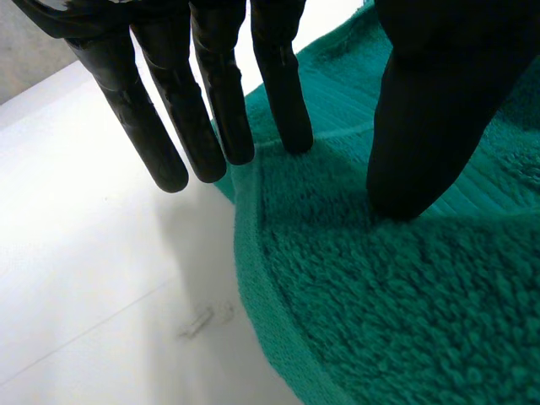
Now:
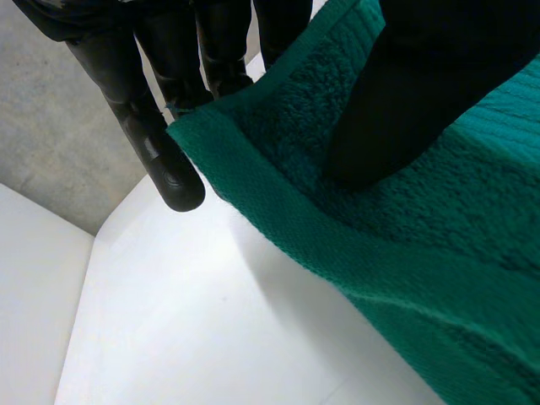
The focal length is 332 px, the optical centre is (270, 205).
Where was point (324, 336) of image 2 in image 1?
[181, 238]
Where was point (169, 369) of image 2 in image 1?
[32, 253]
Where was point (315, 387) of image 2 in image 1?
[160, 274]
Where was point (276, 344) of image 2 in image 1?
[139, 240]
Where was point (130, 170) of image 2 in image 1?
[39, 60]
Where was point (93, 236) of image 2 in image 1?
out of view
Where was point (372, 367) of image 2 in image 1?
[210, 263]
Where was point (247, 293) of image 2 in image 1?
[128, 197]
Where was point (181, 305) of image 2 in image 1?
[61, 200]
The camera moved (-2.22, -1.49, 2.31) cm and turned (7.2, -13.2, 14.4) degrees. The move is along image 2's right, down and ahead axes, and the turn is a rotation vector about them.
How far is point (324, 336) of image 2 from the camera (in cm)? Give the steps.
In image 1: (181, 238)
Lens distortion: small
With the camera's turn undone = (181, 238) rotated by (-7.2, 13.2, -14.4) degrees = (274, 291)
Parallax in x = 274 - 324 = -50 px
Pixels from centre = 274 - 270 = 4 px
Depth = (focal length * move right - pixels from centre * move ahead) / parallax = (332 * (-2.22) - 4 * 2.31) / (-50) = (-737.04 - 9.24) / (-50) = -746.28 / (-50) = 14.9 cm
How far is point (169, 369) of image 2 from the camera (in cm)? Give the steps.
In image 1: (32, 253)
Lens distortion: small
With the camera's turn undone = (32, 253) rotated by (-7.2, 13.2, -14.4) degrees = (148, 332)
Parallax in y = 332 - 369 = -37 px
Pixels from centre = 332 - 205 = 127 px
Depth = (focal length * move down - pixels from centre * move ahead) / parallax = (332 * (-1.49) - 127 * 2.31) / (-37) = (-494.68 - 293.37) / (-37) = -788.05 / (-37) = 21.3 cm
